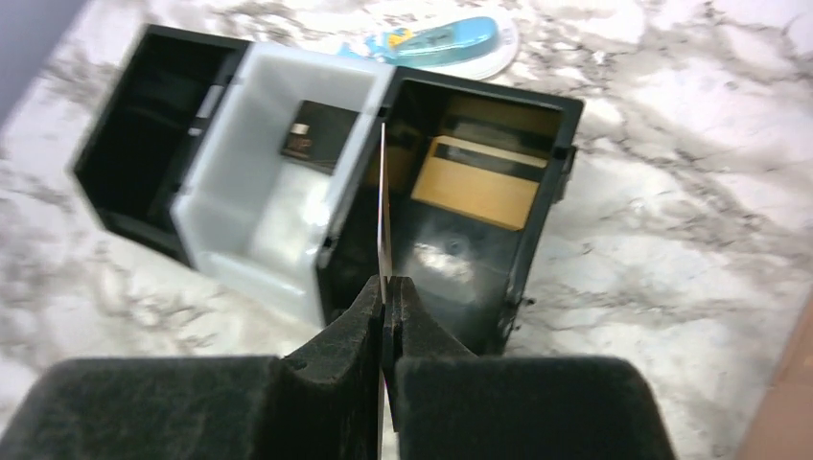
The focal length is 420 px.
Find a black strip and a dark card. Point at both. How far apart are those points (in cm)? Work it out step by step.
Black strip: pixel (498, 165), depth ≈ 30.7 cm
Dark card: pixel (323, 122), depth ≈ 34.6 cm
Gap in the image plane ≈ 14.3 cm
Depth gap = 34.6 − 30.7 = 3.9 cm
Total distance = √(gap in the image plane² + depth gap²) = √(14.3² + 3.9²) = 14.8 cm
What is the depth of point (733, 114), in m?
0.280
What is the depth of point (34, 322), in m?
0.406
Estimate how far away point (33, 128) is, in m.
0.482
